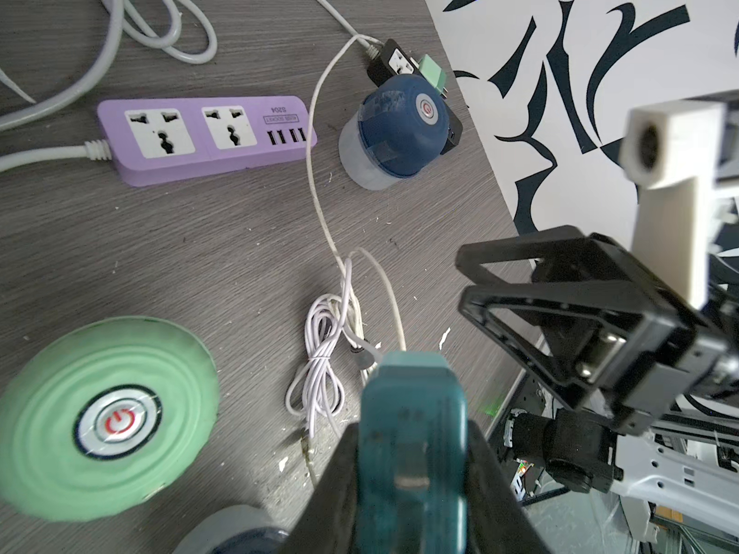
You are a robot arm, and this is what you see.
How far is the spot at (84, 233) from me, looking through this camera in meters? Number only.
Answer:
0.244
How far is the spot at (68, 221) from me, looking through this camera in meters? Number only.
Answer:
0.240
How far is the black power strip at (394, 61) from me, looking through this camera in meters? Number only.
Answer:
0.397
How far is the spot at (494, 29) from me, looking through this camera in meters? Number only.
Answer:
0.504
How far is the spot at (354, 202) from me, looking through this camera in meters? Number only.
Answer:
0.374
